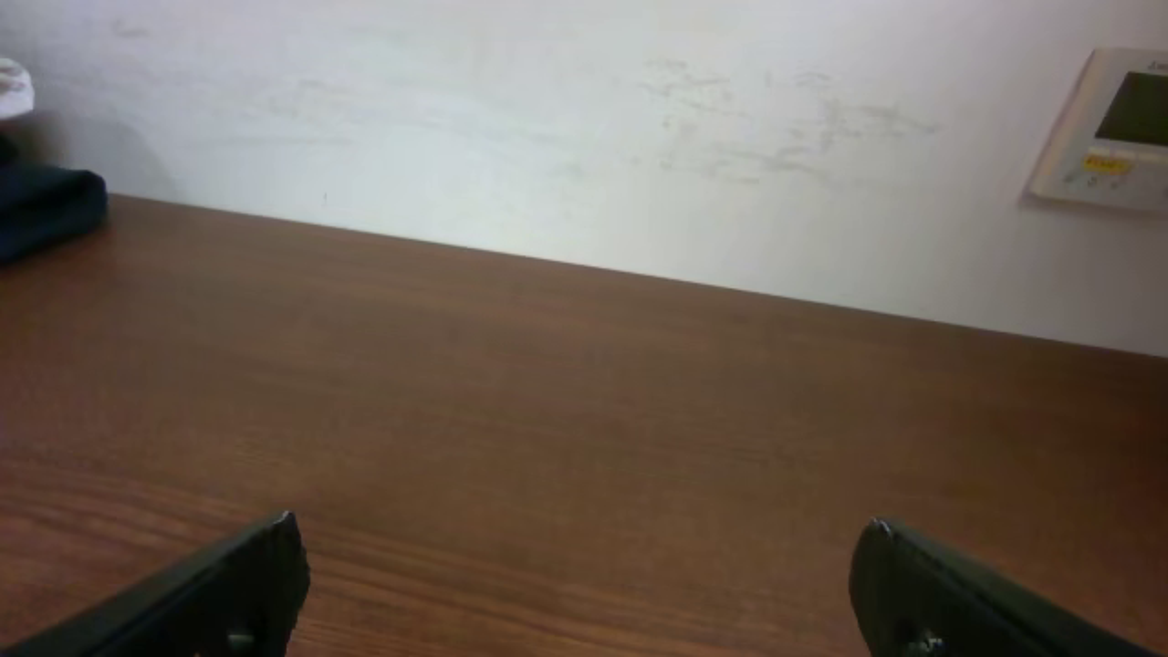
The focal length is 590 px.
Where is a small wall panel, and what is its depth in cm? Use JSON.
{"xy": [1105, 126], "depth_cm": 51.2}
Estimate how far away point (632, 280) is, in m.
0.610
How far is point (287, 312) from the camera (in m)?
0.479
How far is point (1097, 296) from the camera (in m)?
0.583
